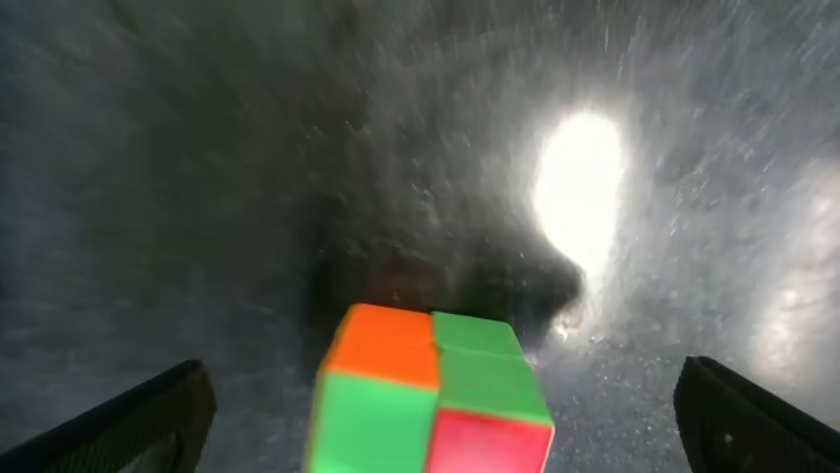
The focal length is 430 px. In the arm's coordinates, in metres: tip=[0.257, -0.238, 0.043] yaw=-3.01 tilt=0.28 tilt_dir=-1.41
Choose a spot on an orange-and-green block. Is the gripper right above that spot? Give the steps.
Orange-and-green block: at (429, 401)
Where the gripper would land: (419, 372)
Gap right in the image ≈ 0.003 m
Gap up in the image ≈ -0.002 m
Image right, in the arm's axes = (cos(yaw), sin(yaw)) = (cos(-3.01), sin(-3.01)) = (-0.991, -0.131)
Image up, in the arm's axes = (-sin(yaw), cos(yaw)) = (0.131, -0.991)
Move = gap right × image right + gap up × image up = 0.003 × (-0.991, -0.131) + (-0.002) × (0.131, -0.991) = (-0.003, 0.002) m
Target = tip + move = (0.257, -0.238) + (-0.003, 0.002) = (0.254, -0.236) m
Length of the move = √((-0.003)² + 0.002²) = 0.004 m
Lined up (within 0.02 m)? 0.004 < 0.02, so yes
